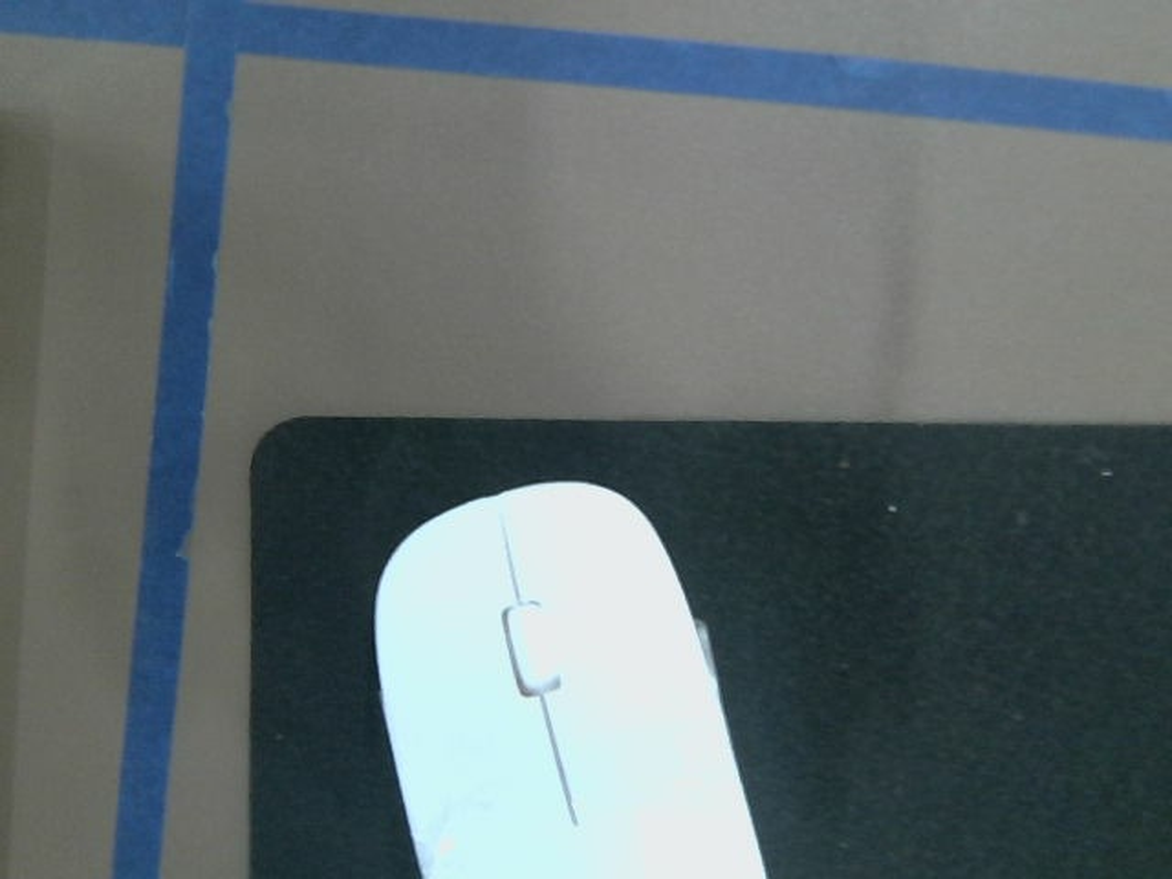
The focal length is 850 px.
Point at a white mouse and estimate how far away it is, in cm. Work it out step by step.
Position in the image: (552, 704)
Endpoints: (393, 745), (707, 666)
Apparent span = √((707 - 393)² + (745 - 666)²) = 324 px
True span ≈ 5.5 cm
Depth = focal length · true span / apparent span = 850 · 5.5 / 324 = 14.4 cm
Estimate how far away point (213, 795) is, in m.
0.173
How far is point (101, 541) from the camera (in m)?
0.171
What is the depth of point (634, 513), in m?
0.151
